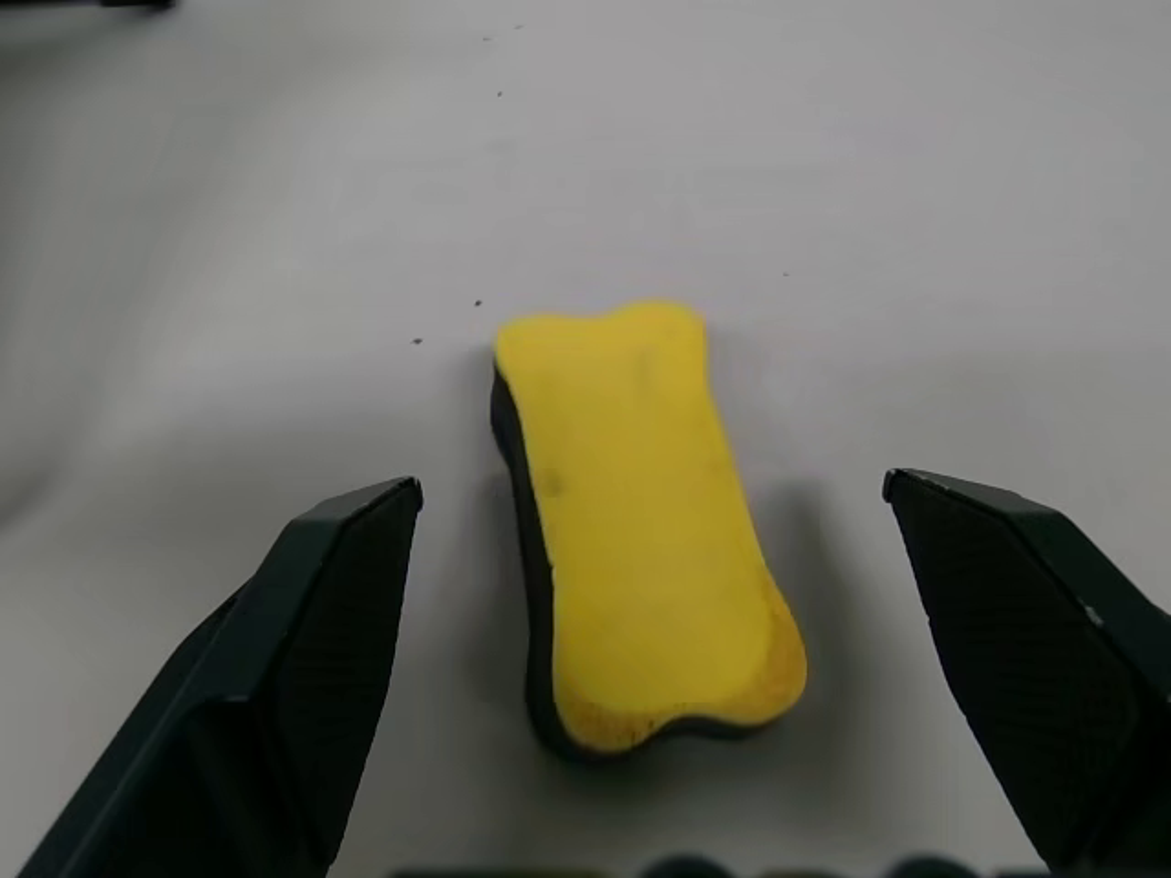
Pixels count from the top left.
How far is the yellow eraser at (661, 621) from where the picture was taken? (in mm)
99 mm
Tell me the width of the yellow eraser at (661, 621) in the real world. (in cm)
3 cm
